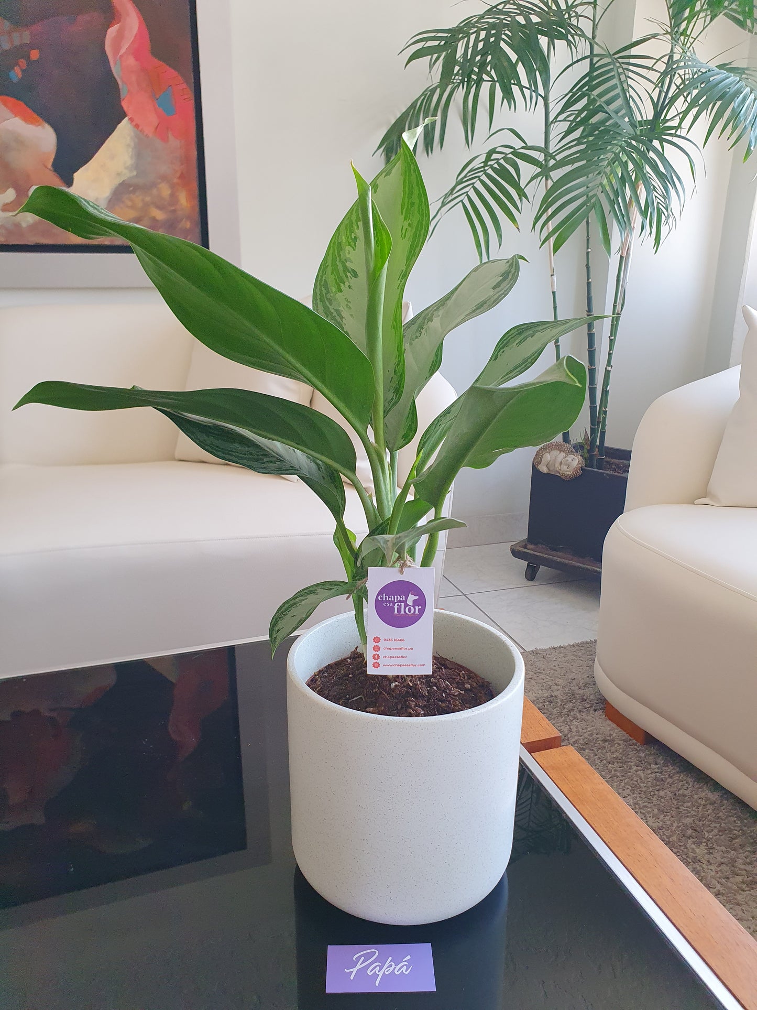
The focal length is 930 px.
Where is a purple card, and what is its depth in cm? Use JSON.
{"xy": [381, 968], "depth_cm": 77.9}
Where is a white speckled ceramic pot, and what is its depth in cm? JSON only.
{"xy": [405, 783], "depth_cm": 75.1}
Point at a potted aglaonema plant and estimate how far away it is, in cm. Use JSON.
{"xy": [371, 367], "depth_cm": 71.8}
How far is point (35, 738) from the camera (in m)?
1.033
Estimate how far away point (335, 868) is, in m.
0.790
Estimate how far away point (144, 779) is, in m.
0.974
